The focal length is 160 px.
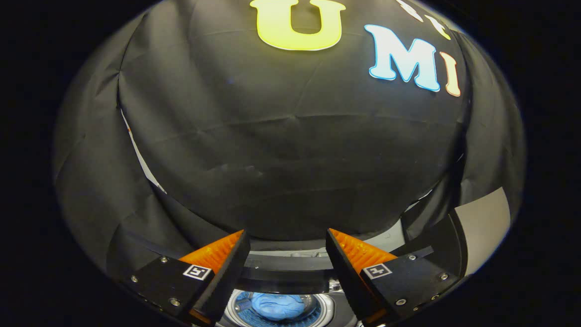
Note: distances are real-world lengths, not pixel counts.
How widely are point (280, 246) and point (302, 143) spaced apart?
2.494ft

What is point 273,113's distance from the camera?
507mm

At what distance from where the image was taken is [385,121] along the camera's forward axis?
0.545 m

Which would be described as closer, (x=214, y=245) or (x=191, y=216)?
(x=214, y=245)

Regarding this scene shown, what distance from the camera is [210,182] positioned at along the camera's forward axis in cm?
57.7

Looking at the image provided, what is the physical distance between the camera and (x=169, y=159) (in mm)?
462

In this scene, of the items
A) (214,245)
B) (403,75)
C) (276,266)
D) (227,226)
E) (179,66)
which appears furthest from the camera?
(227,226)

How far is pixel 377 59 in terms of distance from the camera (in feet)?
1.329

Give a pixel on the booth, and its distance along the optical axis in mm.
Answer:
[287,155], 600 mm

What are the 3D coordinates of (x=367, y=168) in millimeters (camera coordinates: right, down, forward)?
(337, 23, 663)

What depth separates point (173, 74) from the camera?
1.055 ft

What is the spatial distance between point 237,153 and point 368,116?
503 mm

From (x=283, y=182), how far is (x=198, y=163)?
341 millimetres

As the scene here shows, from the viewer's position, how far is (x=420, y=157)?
0.639m

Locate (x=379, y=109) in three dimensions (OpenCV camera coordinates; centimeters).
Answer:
(33.5, -23.5, 51.8)

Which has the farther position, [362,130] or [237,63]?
[362,130]

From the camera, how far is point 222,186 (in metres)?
0.603

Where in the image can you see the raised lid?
(287, 273)

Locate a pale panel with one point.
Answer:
(486, 224)

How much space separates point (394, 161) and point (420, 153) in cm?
18.3

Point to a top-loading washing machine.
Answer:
[329,312]
